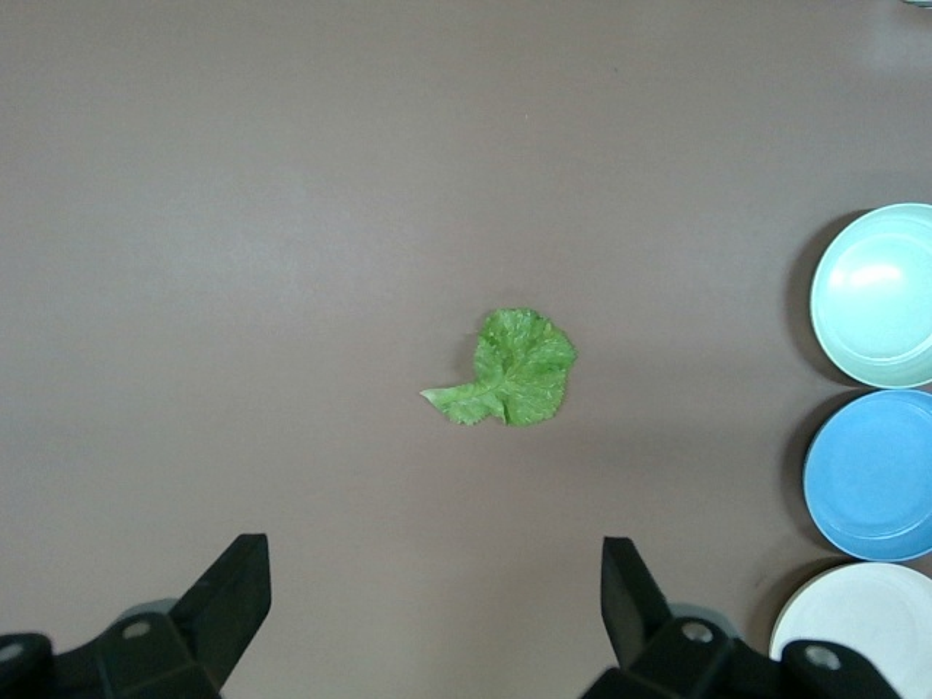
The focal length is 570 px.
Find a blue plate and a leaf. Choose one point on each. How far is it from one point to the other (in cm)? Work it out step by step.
Blue plate: pixel (868, 459), depth: about 63.8 cm
Leaf: pixel (522, 360), depth: about 62.3 cm
Offset in the image plane: about 41.3 cm
Depth offset = 63.8 - 62.3 = 1.5 cm
Straight-line distance = sqrt(offset in the image plane^2 + depth offset^2) = sqrt(41.3^2 + 1.5^2) = 41.3 cm
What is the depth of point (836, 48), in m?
0.598
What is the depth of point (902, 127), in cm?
60.7
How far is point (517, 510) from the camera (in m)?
0.648
